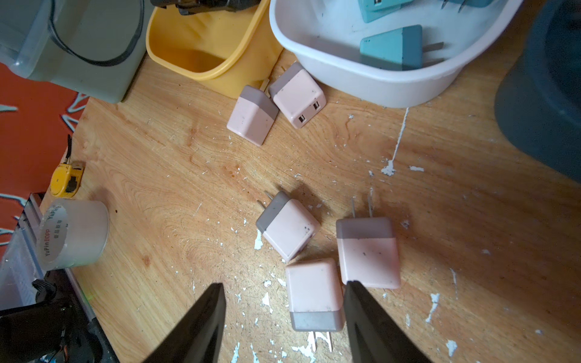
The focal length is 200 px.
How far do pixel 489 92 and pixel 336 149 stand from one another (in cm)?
12.1

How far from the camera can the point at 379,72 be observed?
0.423ft

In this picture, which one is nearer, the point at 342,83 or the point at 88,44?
the point at 342,83

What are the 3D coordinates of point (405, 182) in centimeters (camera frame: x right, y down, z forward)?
(10.1, 0.5, 17.0)

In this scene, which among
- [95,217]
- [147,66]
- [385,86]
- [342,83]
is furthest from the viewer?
[147,66]

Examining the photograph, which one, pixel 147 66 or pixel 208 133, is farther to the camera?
pixel 147 66

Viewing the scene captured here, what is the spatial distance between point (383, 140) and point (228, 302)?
0.712ft

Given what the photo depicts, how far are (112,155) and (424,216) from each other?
1.493 feet

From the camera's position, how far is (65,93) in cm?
44.6

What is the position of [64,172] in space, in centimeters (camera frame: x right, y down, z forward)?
(-39.5, -0.6, 36.7)

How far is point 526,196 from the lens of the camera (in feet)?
0.46

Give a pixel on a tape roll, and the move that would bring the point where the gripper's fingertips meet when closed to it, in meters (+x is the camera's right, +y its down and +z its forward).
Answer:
(75, 232), offset (-0.295, 0.023, 0.192)

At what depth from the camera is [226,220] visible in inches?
9.25

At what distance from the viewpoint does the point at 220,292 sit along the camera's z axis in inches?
3.81

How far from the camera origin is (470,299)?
0.14 metres

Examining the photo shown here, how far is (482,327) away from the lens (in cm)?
13.7

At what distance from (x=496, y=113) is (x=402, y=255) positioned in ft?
0.38

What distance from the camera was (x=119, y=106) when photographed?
1.211ft
